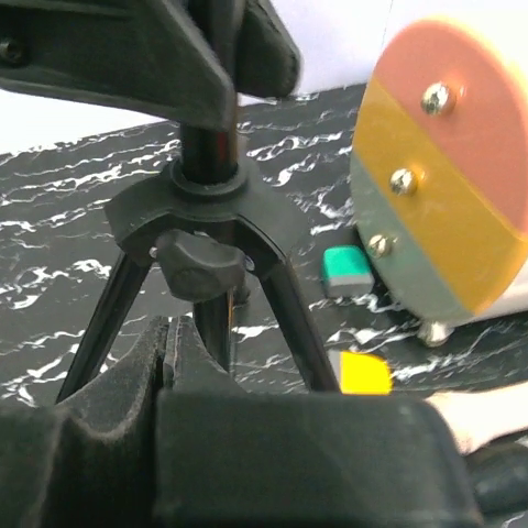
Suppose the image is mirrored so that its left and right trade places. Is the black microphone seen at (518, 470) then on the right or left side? Left.
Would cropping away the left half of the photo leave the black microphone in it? Yes.
